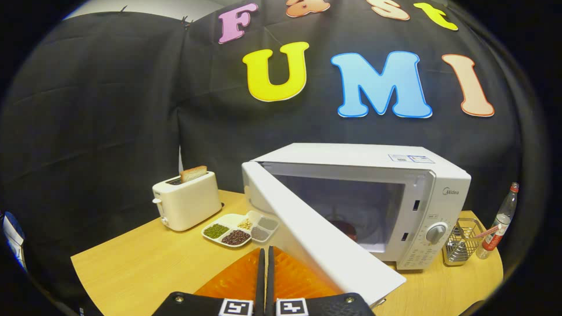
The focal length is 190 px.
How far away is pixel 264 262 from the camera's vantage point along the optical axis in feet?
0.369

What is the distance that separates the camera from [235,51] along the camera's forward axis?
0.814m

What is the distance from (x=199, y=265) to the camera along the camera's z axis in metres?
0.352

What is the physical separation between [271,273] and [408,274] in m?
0.367

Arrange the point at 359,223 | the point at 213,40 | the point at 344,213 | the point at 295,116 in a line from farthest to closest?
the point at 213,40, the point at 295,116, the point at 344,213, the point at 359,223

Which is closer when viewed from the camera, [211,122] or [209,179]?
[209,179]

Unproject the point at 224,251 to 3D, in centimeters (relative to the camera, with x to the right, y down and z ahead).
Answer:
(-14.1, 27.1, 41.2)

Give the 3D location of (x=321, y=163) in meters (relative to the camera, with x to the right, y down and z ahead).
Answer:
(0.067, 0.010, 0.309)

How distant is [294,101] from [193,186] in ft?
1.746

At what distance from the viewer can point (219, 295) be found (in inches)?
2.68

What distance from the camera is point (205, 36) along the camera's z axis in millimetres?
853

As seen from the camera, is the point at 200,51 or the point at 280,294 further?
the point at 200,51

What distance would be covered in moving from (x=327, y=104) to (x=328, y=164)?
0.476 meters

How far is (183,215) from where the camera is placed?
500 millimetres

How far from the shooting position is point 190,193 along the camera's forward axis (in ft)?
1.738

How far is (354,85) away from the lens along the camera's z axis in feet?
2.081

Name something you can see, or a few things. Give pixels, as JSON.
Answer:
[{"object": "open microwave door", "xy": [320, 236]}]

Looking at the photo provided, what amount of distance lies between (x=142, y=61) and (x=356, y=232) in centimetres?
125.7
